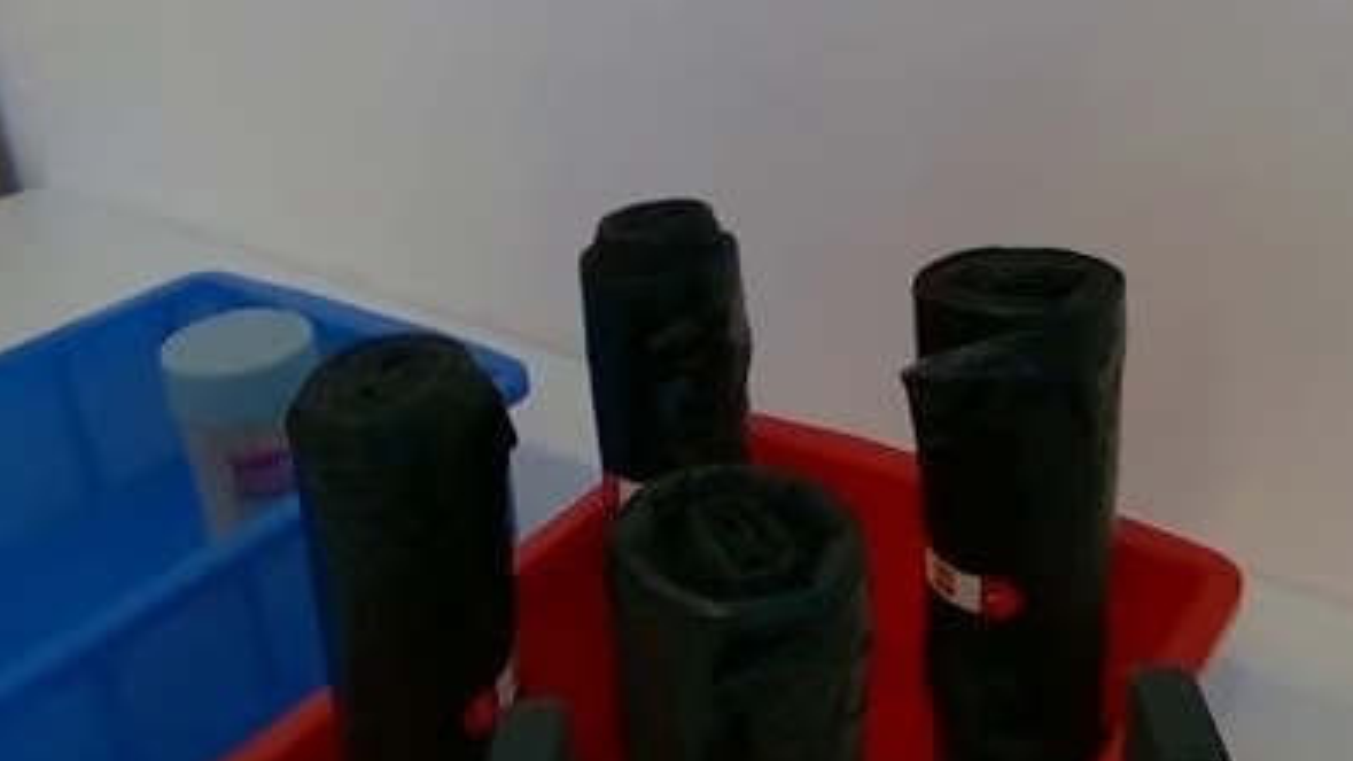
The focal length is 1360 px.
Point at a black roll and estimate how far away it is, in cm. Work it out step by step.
Position in the image: (735, 559)
Endpoints: (627, 755), (857, 739)
Apparent size = sqrt((857 - 627)^2 + (755 - 739)^2) = 231 px
Physical size: about 3.8 cm
Distance = focal length * physical size / apparent size = 1360 * 3.8 / 231 = 22.4 cm
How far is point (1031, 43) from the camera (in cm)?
43.8
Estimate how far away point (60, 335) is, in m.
0.491
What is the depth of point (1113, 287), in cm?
29.8
